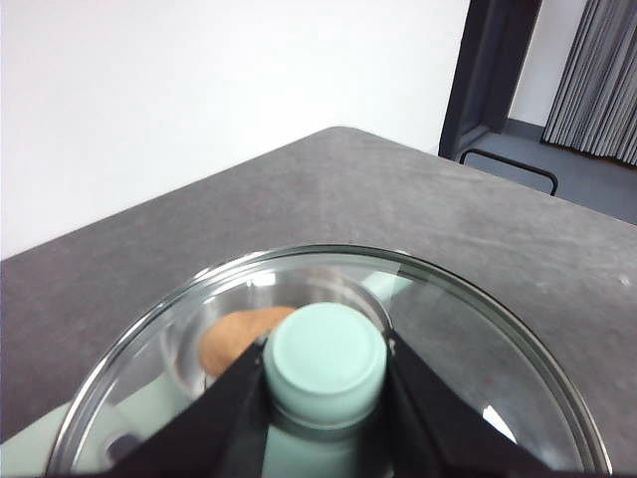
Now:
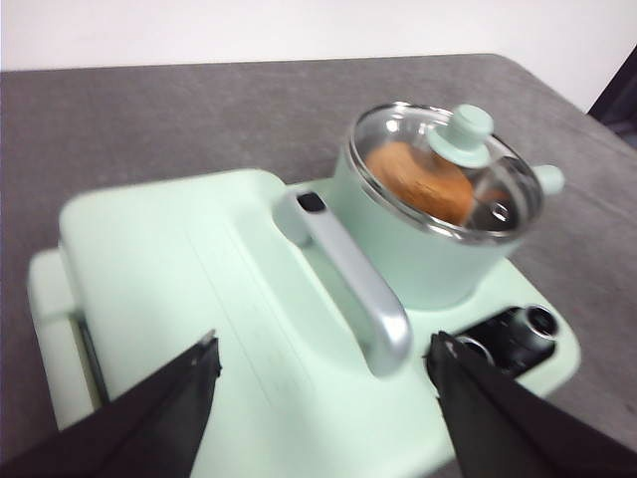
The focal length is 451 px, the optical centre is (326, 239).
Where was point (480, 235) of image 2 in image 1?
hidden
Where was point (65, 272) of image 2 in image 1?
out of view
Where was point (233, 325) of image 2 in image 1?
out of view
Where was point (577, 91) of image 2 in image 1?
[422, 126]
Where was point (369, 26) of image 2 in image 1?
[197, 148]
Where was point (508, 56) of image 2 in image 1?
[346, 123]
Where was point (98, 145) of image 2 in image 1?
out of view
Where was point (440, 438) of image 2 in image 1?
out of view
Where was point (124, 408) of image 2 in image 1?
on the gripper
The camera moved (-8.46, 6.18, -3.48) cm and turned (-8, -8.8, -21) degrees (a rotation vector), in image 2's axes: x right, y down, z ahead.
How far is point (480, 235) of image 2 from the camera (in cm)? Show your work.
In image 1: hidden, so can't triangulate
Depth ≈ 29.2 cm
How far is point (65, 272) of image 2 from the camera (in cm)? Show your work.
In image 1: out of view, so can't triangulate
Depth ≈ 27.3 cm
